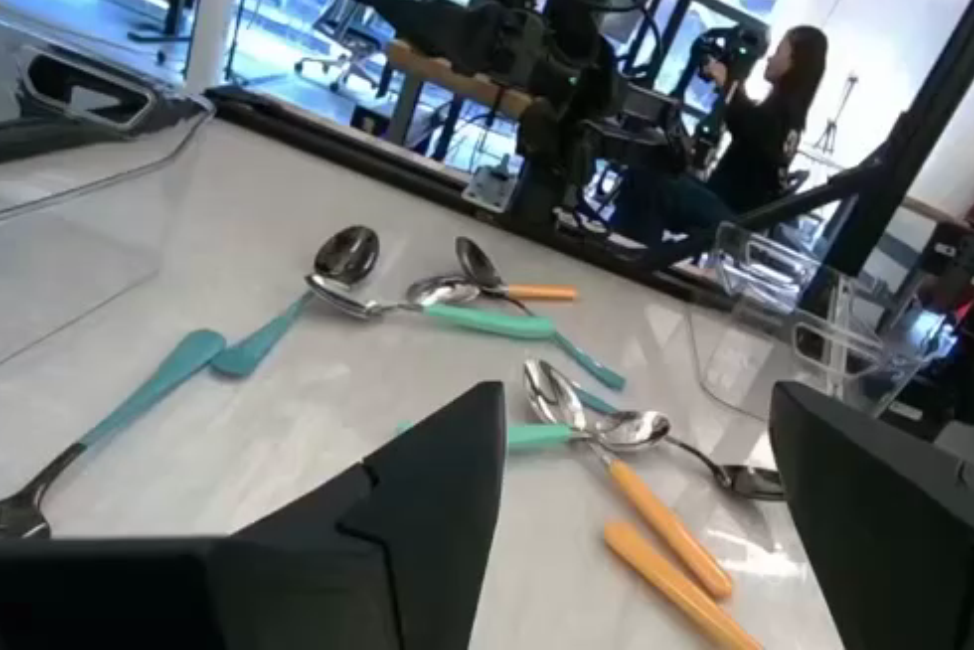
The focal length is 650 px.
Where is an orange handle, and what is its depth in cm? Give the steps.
Pixel: (662, 519)
Edges: (613, 462), (728, 594)
Size in the image = sqrt((728 - 613)^2 + (594 - 462)^2) = 175 px
Actual size ≈ 9.5 cm
Distance from the camera = focal length * actual size / size in the image = 650 * 9.5 / 175 = 35.3 cm
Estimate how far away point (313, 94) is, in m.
3.972
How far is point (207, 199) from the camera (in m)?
0.510
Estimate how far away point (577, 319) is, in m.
0.601
